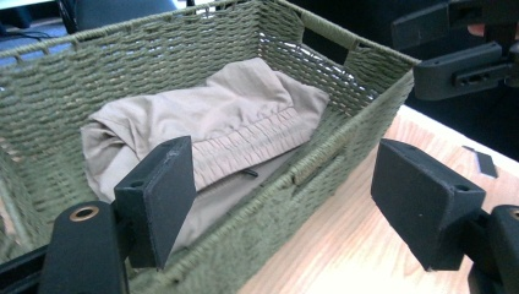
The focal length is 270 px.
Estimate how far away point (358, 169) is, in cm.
33.5
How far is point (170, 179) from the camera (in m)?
0.080
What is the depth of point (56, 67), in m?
0.262
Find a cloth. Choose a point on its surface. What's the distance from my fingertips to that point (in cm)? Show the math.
Where the fingertips would meet: pixel (282, 164), depth ≈ 11.4 cm
Cloth: pixel (247, 115), depth ≈ 32.6 cm
Ahead = object depth − fingertip depth = 32.6 − 11.4 = 21.2 cm
Right of the fingertips ≈ -2.4 cm
Down from the fingertips ≈ -4.6 cm
Distance = √(ahead² + right² + down²) = √(21.2² + (-2.4)² + (-4.6)²) = 21.8 cm
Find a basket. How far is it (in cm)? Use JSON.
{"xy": [153, 54], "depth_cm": 32.8}
